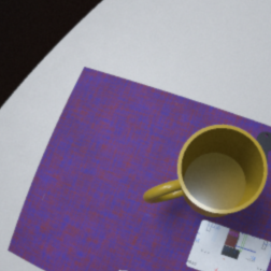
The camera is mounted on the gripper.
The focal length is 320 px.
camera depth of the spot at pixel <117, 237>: 341mm.
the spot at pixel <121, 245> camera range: 337mm.
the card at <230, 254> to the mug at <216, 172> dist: 92mm.
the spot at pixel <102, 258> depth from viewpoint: 337mm.
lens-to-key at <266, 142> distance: 339mm.
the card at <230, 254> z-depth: 314mm.
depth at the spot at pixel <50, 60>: 426mm.
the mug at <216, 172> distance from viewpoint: 339mm.
